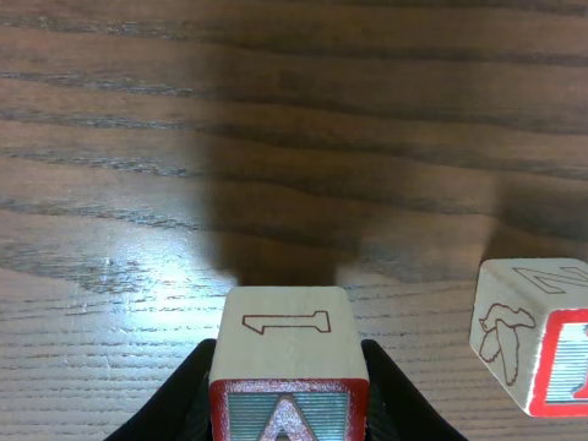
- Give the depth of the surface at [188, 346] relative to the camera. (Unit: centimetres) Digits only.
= 12.1
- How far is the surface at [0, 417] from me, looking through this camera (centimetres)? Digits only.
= 12.4
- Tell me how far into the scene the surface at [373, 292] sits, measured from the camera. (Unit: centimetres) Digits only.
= 11.9
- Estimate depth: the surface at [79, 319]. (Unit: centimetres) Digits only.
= 11.6
